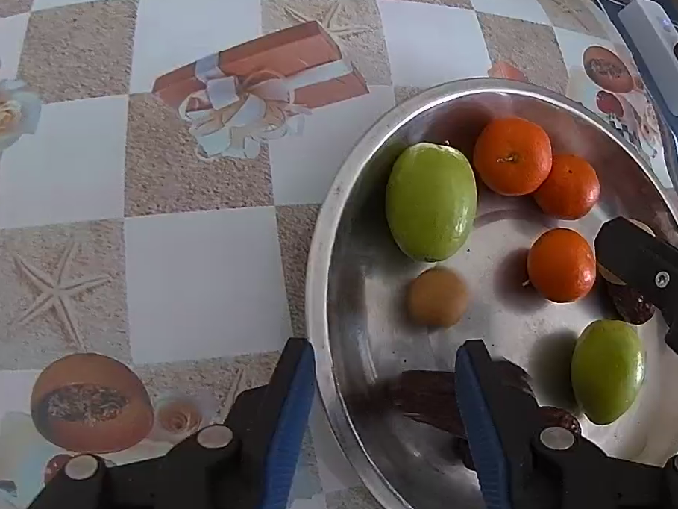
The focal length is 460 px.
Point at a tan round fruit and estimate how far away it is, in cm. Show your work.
Location: (436, 298)
Edges: (407, 297), (468, 297)
Span in the image = 468 - 407 = 61 px
Physical span: about 2.6 cm
Depth = focal length * physical span / span in the image = 460 * 2.6 / 61 = 19.6 cm
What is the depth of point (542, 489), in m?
0.07
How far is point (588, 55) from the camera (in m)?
0.29
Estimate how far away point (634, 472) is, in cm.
6.7
